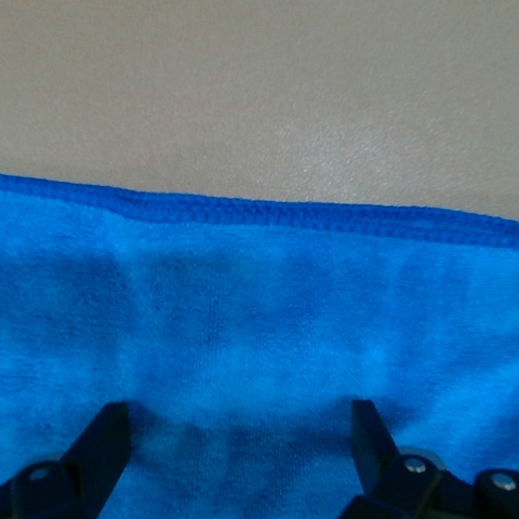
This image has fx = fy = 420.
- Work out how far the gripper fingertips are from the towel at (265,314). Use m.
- Distance is 0.048 metres.
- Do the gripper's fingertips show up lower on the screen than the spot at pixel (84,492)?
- No.
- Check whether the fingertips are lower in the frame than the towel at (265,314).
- Yes.
